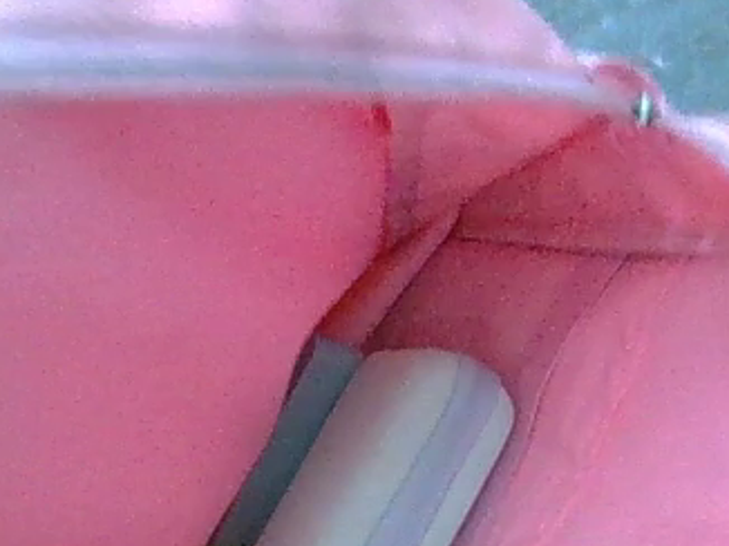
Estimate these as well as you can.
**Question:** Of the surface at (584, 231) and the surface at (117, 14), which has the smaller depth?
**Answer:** the surface at (117, 14)

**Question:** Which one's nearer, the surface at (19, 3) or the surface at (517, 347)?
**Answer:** the surface at (19, 3)

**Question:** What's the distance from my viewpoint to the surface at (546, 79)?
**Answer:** 0.216 m

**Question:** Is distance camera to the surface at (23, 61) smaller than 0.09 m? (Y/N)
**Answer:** N

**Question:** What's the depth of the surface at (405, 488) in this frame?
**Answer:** 0.296 m

